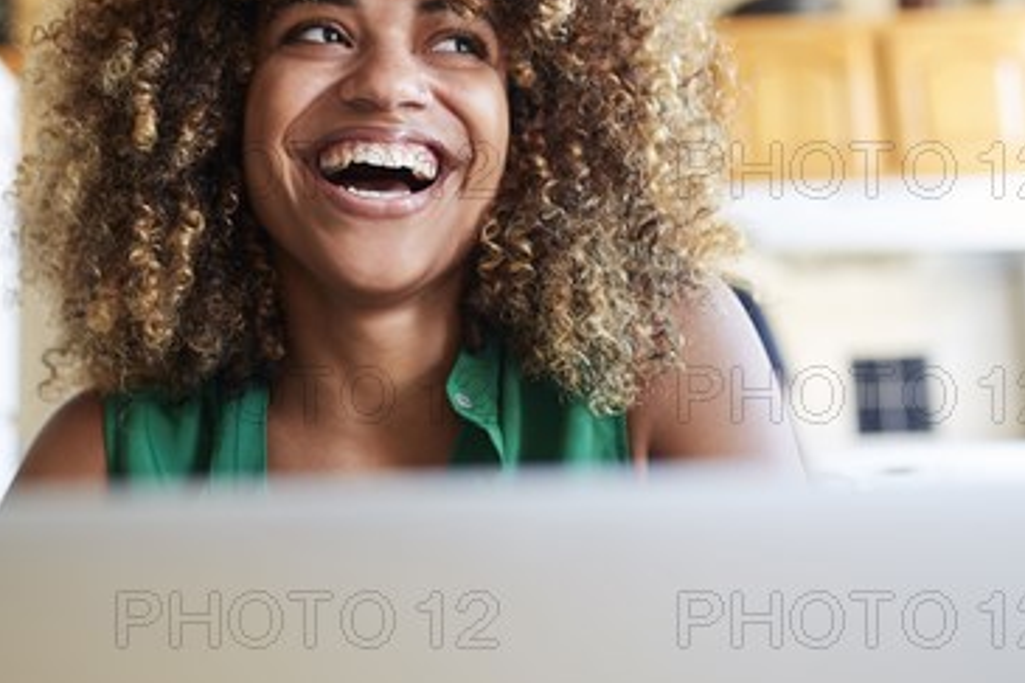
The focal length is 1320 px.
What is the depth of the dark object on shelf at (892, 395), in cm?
258.2
